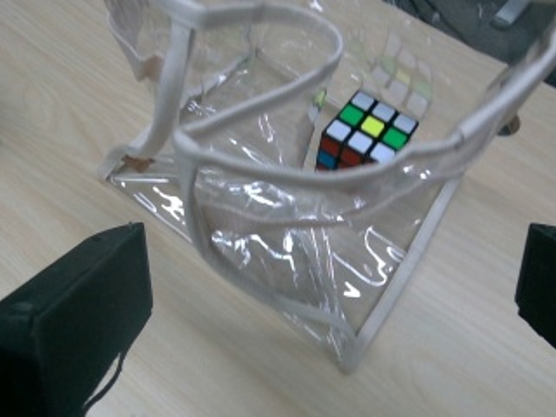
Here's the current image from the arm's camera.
Q1. camera to the cube @ <365, 131> distance pls
No need to be exact. Write numbers in words.
A1. Two hundred ninety-six millimetres

Q2. Pick the nearer of the spot at <317, 351> and the spot at <205, 181>.
A2. The spot at <317, 351>

Q3. The cube @ <365, 131> is how far from the bag @ <278, 216>? No need to be exact. Write numbers in words.
A3. Ninety-seven millimetres

Q4. How far from the camera would you say the bag @ <278, 216> is? No need to be exact. Write numbers in words.
A4. Three hundred six millimetres

Q5. How much greater is the camera distance to the spot at <275, 68> than to the spot at <402, 289>? No need to be exact. Write numbers in words.
A5. One hundred five millimetres

Q6. What is the true 3D distance from the spot at <155, 291> to the spot at <266, 99>? No need to be exact. Write numbers in words.
A6. One hundred ninety-five millimetres

Q7. distance from camera to the spot at <266, 99>? No need to be exact. Write numbers in words.
A7. Three hundred fifty-five millimetres

